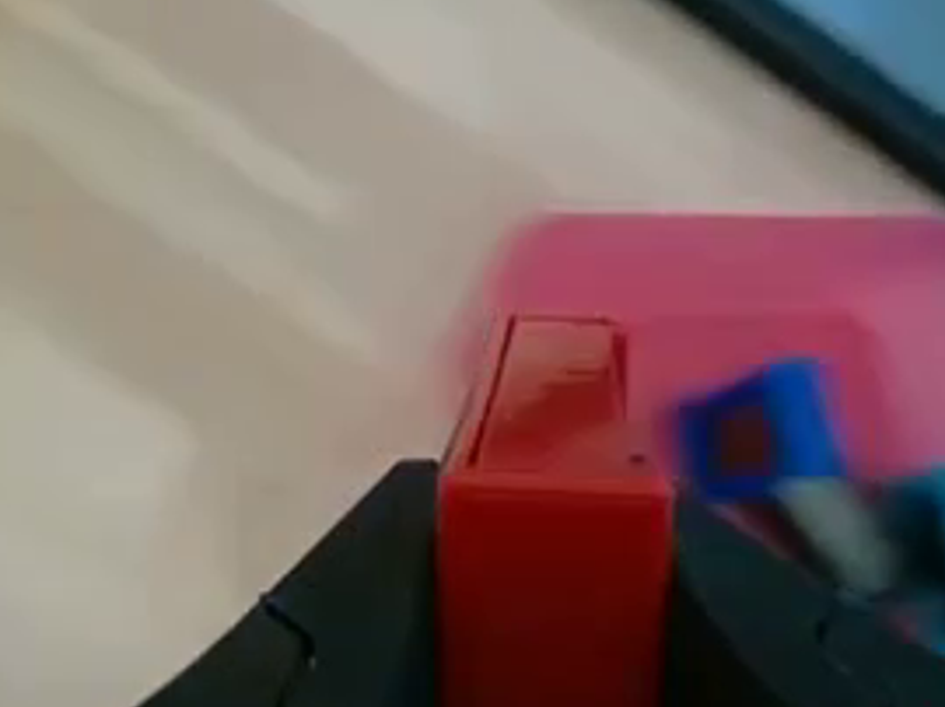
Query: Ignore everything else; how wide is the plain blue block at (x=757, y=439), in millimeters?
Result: I'd say 36 mm.
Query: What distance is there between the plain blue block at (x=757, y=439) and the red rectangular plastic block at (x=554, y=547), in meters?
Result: Estimated: 0.281 m.
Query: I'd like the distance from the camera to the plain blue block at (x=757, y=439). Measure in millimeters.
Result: The plain blue block at (x=757, y=439) sits about 344 mm away.
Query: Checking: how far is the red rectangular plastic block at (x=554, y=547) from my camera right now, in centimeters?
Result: That's 8.0 cm.
